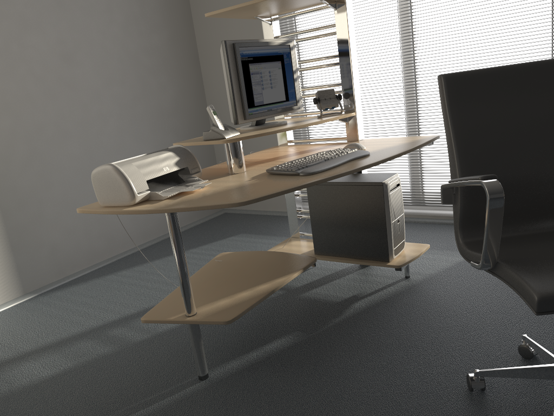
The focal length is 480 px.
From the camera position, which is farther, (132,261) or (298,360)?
(132,261)

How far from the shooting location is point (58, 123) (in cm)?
318

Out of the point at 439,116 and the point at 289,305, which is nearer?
the point at 289,305

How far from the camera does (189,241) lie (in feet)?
12.3

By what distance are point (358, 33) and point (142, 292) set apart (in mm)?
2287

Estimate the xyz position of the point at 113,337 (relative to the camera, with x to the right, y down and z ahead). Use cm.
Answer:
(-80, 64, 236)

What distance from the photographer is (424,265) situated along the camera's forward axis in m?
2.70

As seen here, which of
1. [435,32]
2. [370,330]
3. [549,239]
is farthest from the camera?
[435,32]

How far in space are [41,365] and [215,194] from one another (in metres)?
1.23

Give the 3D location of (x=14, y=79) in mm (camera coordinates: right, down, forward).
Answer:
(-1608, -785, 2944)

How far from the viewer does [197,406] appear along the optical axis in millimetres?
1749

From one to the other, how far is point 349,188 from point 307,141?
518mm

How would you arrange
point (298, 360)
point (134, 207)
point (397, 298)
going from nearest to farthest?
point (134, 207) < point (298, 360) < point (397, 298)

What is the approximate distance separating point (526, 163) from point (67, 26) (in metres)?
2.97

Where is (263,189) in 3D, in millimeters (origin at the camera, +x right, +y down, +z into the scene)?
(-49, -65, 1718)

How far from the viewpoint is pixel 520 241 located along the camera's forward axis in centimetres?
155

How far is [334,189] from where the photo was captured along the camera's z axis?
252 centimetres

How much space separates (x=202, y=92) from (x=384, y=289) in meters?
2.60

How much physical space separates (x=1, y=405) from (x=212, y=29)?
3.17 m

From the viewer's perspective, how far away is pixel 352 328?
214cm

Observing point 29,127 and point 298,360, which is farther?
point 29,127

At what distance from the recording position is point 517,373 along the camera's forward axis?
1.55m

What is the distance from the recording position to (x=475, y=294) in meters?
2.28
